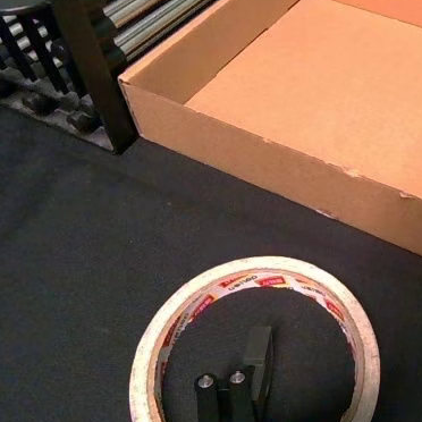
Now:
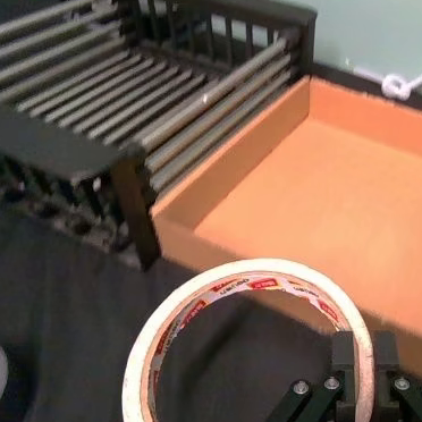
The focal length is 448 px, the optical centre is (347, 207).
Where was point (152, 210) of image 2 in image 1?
[121, 77]
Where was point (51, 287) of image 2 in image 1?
[12, 171]
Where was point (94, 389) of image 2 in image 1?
[64, 278]
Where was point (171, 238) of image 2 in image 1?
[149, 113]
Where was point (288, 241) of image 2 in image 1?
[288, 121]
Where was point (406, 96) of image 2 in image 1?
out of view
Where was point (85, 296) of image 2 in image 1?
[52, 181]
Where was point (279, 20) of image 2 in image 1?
out of view
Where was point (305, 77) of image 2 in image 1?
out of view
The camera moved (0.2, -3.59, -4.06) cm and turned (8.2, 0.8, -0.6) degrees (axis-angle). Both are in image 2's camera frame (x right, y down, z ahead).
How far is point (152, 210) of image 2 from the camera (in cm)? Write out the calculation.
Match in image 1: (121, 77)
Lens distortion: small
With the camera's turn undone = (121, 77) rotated by (-8.2, -0.8, 0.6) degrees = (121, 141)
Shift in y = 141 - 210 = -69 px
Pixels from centre = 141 - 207 = -66 px
Depth = (focal length * move down - pixels from centre * move ahead) / shift = (448 * (-3.59) - (-66) * (-4.06)) / (-69) = (-1608.32 - 267.96) / (-69) = -1876.28 / (-69) = 27.2 cm
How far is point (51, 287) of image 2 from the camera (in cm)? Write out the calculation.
Match in image 1: (12, 171)
Lens distortion: too large to triangulate
Estimated depth ≈ 26.7 cm
